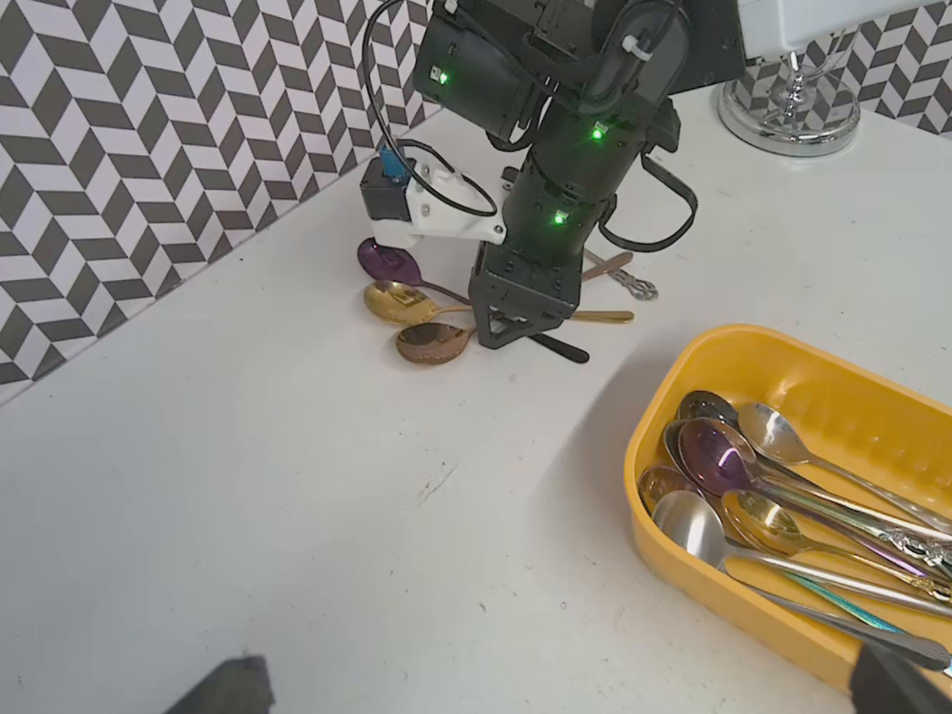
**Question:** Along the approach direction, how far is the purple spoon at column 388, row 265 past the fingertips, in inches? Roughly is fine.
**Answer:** ~16 inches

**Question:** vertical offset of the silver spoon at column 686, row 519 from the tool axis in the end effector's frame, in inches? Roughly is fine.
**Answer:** Down 7 inches

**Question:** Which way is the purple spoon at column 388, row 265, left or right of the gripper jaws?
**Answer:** Left

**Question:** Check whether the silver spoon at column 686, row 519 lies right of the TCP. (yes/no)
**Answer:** Yes

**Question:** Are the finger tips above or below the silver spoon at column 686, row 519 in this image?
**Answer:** Below

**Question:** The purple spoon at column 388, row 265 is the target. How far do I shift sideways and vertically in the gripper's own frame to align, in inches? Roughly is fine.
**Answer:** Left 4 inches and down 4 inches

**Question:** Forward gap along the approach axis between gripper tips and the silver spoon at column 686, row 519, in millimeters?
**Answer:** ~202 millimeters

